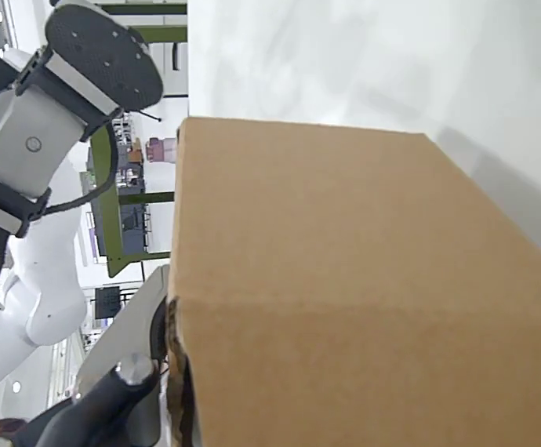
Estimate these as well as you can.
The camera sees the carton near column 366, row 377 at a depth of 6.1 cm.
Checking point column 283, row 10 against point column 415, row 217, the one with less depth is point column 415, row 217.
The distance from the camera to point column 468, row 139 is 14.1 cm.
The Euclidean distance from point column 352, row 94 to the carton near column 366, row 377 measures 16.4 cm.
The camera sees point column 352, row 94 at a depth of 19.8 cm.
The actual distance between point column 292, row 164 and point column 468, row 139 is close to 7.1 cm.
